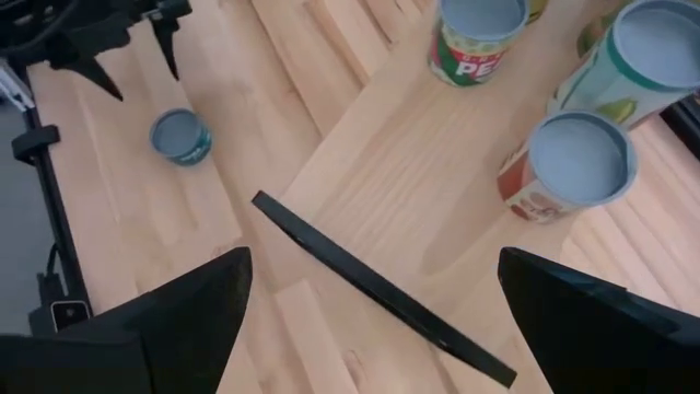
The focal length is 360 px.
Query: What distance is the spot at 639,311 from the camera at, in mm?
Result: 66 millimeters
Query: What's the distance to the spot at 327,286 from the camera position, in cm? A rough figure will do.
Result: 40 centimeters
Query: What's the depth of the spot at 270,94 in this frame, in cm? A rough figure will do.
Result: 48 centimeters
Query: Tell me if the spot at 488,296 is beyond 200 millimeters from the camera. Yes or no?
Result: yes
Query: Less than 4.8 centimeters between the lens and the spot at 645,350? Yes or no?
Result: no
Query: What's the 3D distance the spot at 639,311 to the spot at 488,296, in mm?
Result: 197 millimeters
